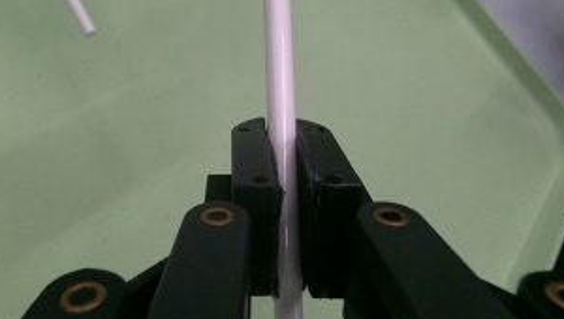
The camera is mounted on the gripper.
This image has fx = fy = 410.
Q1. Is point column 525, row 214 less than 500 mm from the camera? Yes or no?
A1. Yes.

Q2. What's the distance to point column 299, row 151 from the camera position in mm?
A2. 95

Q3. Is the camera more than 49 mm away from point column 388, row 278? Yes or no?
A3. Yes.

